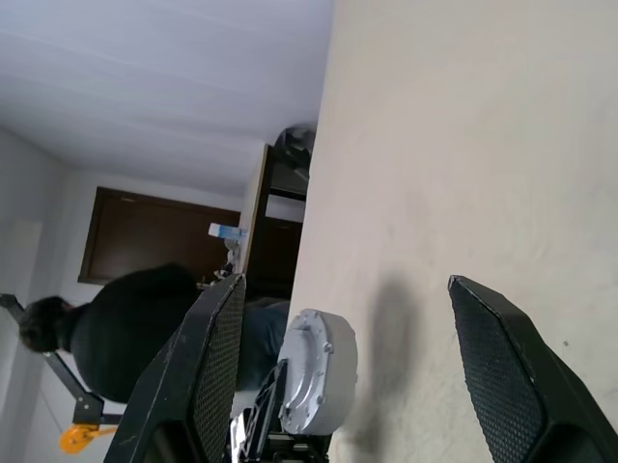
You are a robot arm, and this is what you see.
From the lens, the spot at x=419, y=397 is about 245 millimetres away.
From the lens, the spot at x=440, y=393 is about 225 millimetres away.
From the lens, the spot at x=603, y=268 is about 144 millimetres away.
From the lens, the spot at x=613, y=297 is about 138 millimetres away.
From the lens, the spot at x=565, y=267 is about 159 millimetres away.
